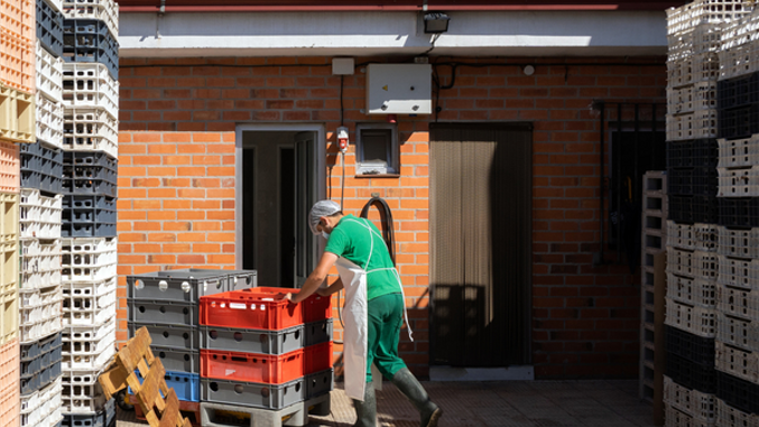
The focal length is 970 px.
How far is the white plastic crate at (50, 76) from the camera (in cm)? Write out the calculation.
Edge pixels: (36, 43), (61, 101)
Real size ~ 36.1 cm
Size in the image = sqrt((61 - 36)**2 + (101 - 43)**2) = 63 px
Depth = focal length * real size / size in the image = 970 * 36.1 / 63 = 555.8 cm
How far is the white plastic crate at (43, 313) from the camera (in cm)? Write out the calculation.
Edge pixels: (38, 289), (38, 340)
Real size ~ 29.0 cm
Size in the image = 340 - 289 = 51 px
Depth = focal length * real size / size in the image = 970 * 29.0 / 51 = 551.6 cm
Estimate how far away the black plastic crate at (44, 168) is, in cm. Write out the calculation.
Edge pixels: (40, 141), (41, 191)
Real size ~ 28.3 cm
Size in the image = sqrt((41 - 40)**2 + (191 - 141)**2) = 50 px
Depth = focal length * real size / size in the image = 970 * 28.3 / 50 = 549.0 cm
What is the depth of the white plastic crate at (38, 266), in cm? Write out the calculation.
Edge pixels: (38, 238), (38, 288)
Real size ~ 28.4 cm
Size in the image = 288 - 238 = 50 px
Depth = focal length * real size / size in the image = 970 * 28.4 / 50 = 551.0 cm
